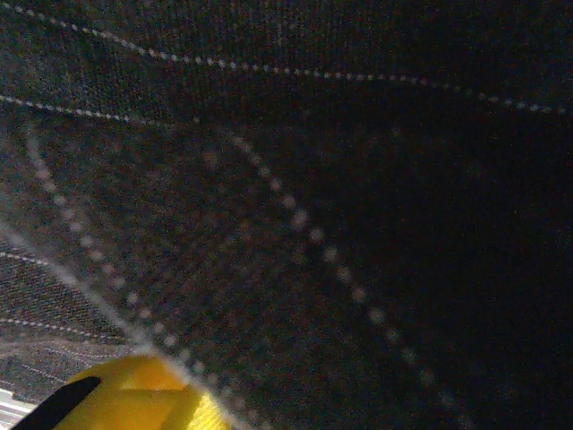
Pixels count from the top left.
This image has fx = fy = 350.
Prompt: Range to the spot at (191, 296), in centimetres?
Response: 6.4 centimetres

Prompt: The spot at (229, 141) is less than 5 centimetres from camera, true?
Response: no

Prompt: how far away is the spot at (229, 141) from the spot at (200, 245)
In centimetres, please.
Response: 2.0 centimetres

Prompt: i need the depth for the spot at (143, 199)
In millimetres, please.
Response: 68 millimetres

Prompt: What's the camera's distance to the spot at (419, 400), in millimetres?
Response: 60 millimetres

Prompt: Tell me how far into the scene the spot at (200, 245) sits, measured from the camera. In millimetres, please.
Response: 65 millimetres

